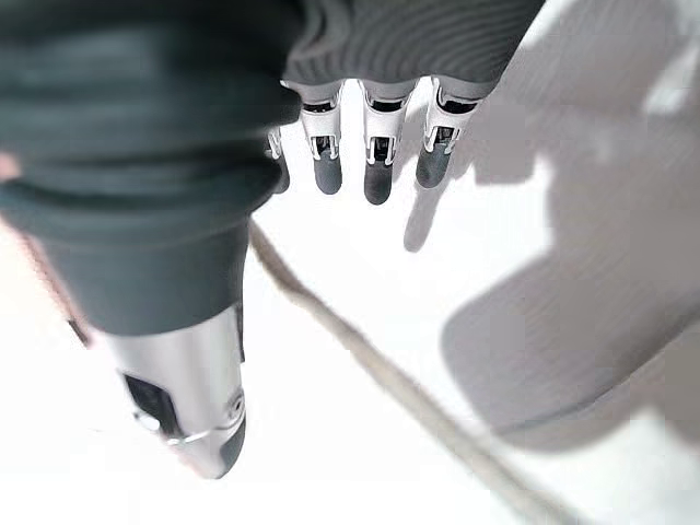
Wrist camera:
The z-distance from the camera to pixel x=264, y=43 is 50 millimeters.
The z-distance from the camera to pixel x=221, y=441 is 78 millimeters.
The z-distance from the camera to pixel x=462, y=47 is 75 millimeters.
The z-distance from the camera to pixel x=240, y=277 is 66 millimeters.
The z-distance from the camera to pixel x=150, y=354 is 61 millimeters.
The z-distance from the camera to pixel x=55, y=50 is 38 millimeters.
